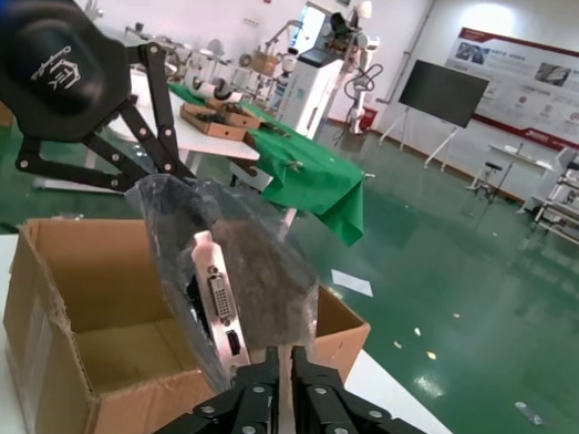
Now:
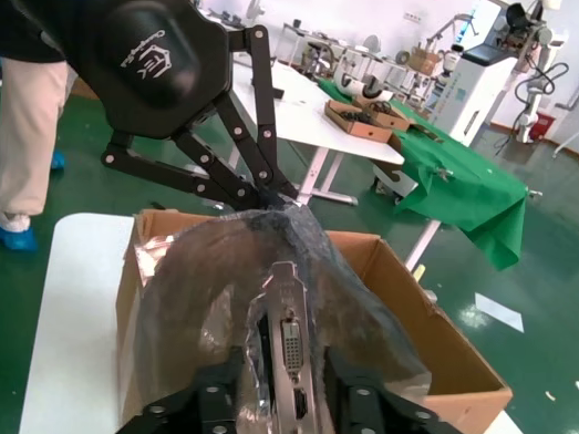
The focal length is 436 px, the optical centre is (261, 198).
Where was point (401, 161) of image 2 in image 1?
[257, 156]
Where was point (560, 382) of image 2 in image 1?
[404, 330]
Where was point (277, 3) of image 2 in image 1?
[116, 6]
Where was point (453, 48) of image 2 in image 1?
[289, 51]
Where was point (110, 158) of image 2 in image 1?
[24, 163]
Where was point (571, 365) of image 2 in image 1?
[410, 316]
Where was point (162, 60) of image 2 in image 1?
[71, 72]
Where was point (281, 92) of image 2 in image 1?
[136, 97]
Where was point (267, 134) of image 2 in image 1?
[168, 133]
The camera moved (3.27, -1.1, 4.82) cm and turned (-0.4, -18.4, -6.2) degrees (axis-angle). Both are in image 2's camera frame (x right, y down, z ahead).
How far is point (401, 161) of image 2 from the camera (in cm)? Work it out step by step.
Same point in image 1: (257, 156)
Lens distortion: small
Corrected for the turn = (257, 156) rotated by (0.4, 18.4, 6.2) degrees = (407, 158)
Disparity in x = 407 - 401 = 6 px, too small to triangulate
Depth by eye ≈ 156.7 cm
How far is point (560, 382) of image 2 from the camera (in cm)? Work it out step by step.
Same point in image 1: (404, 330)
Lens distortion: small
Corrected for the turn = (404, 330) rotated by (0.4, 18.4, 6.2) degrees = (564, 375)
Disparity in y = 375 - 382 = -7 px, too small to triangulate
Depth by eye ≈ 190.6 cm
